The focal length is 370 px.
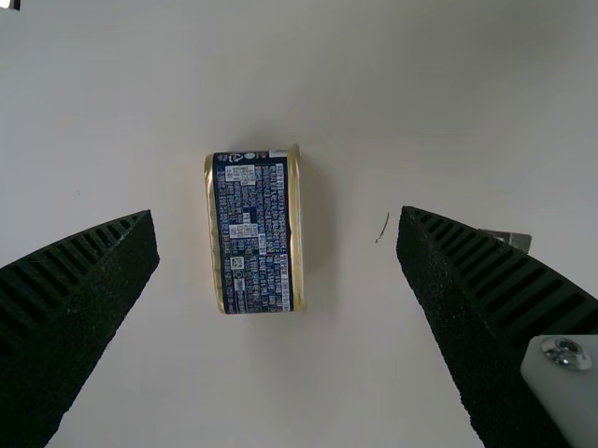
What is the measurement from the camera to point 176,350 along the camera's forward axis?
25.9 cm

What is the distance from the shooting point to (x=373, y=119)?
247 millimetres

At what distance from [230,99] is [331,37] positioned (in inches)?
2.99

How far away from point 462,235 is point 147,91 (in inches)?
8.04

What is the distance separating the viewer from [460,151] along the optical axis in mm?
260

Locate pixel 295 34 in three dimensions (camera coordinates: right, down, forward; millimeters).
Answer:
(-3, -120, 231)

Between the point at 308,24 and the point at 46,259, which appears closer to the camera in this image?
the point at 46,259

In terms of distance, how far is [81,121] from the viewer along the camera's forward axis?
0.22m

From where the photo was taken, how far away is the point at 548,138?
26.8cm

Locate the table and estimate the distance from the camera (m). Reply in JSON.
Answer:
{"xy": [206, 373], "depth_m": 0.265}

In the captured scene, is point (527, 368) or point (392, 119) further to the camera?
point (392, 119)

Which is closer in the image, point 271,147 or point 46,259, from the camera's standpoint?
point 46,259

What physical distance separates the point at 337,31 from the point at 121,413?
30.4 cm

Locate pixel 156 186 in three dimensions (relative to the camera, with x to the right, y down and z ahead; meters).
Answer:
(-0.092, -0.024, 0.236)

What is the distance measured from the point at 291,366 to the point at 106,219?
16.5 cm

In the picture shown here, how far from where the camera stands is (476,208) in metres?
0.27

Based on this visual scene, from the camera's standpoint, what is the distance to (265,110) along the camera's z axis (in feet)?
0.78

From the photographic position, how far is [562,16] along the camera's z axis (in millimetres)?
252
